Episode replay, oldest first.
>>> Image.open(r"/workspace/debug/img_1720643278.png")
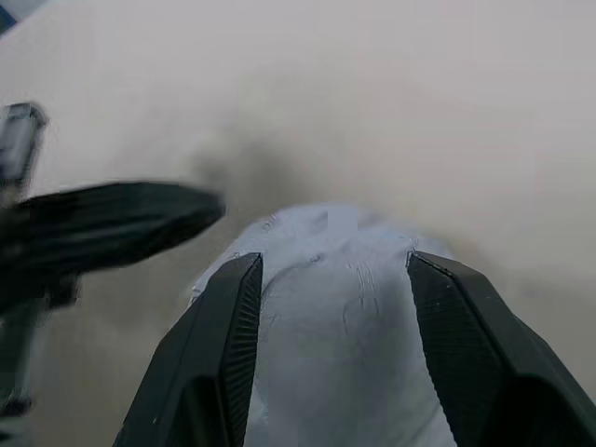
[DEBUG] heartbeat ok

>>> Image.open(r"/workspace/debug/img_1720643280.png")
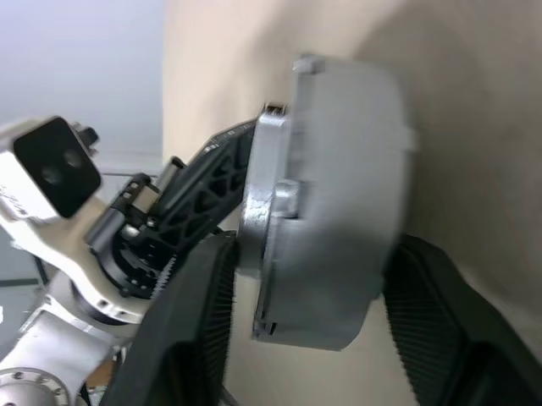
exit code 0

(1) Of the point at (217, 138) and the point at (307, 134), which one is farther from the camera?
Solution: point at (217, 138)
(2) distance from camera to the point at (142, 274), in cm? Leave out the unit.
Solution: 15.8
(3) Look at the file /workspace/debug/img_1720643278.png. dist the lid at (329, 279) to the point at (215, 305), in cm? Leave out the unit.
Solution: 3.7
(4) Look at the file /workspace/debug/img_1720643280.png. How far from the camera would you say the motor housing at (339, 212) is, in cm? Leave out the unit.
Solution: 7.4
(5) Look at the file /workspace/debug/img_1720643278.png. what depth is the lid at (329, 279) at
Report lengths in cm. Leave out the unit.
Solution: 10.0
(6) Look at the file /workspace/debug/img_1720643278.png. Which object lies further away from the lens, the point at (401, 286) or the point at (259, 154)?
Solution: point at (259, 154)
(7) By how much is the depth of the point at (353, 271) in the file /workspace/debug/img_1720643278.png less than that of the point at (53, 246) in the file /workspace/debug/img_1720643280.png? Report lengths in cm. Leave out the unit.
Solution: 4.9
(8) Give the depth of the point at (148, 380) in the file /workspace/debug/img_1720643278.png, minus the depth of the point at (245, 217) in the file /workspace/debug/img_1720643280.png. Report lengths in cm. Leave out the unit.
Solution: -3.1
